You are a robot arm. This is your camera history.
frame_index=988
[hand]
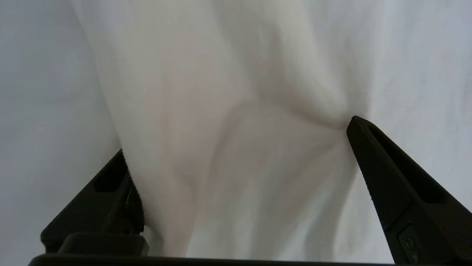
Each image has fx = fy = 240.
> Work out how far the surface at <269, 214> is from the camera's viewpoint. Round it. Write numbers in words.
Ten centimetres
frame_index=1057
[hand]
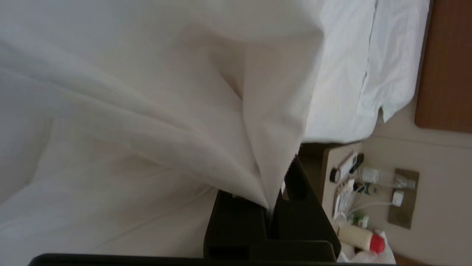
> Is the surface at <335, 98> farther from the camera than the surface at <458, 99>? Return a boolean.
False
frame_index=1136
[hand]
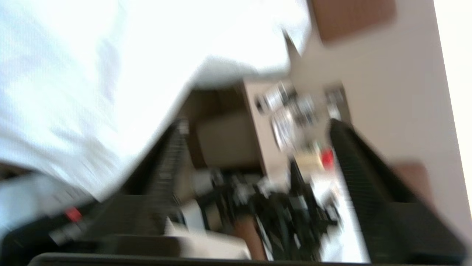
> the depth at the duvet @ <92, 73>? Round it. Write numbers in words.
Thirty-seven centimetres
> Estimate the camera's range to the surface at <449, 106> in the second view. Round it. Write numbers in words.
Ninety centimetres
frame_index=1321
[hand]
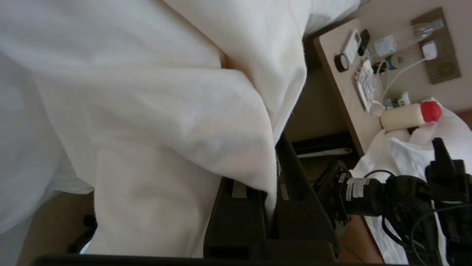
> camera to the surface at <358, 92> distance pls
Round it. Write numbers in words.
Seventy-seven centimetres
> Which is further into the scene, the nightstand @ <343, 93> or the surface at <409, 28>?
The surface at <409, 28>
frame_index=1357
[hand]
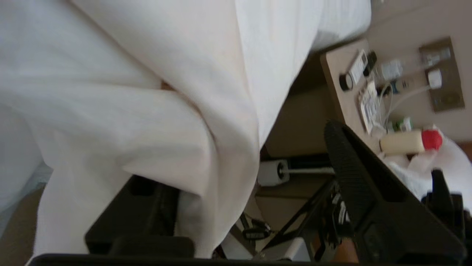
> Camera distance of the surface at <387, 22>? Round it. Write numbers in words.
Eighty-nine centimetres
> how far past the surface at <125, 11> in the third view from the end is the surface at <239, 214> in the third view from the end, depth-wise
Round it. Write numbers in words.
Thirty centimetres
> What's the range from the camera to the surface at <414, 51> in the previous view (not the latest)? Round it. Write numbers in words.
Eighty-eight centimetres
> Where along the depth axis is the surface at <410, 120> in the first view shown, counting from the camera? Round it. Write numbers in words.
Eleven centimetres
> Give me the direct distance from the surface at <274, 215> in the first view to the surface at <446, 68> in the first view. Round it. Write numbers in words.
Eleven centimetres
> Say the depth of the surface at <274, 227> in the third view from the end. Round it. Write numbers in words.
Sixty-one centimetres
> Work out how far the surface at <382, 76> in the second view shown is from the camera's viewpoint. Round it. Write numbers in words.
Seventy-one centimetres
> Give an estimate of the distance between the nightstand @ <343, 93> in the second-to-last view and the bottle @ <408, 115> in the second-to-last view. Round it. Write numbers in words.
Thirty centimetres
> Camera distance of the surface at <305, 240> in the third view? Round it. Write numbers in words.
Fifty-eight centimetres
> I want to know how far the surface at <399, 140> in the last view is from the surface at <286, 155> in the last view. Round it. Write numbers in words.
Forty-one centimetres
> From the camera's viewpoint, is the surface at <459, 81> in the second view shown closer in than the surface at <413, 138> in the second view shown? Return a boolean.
True
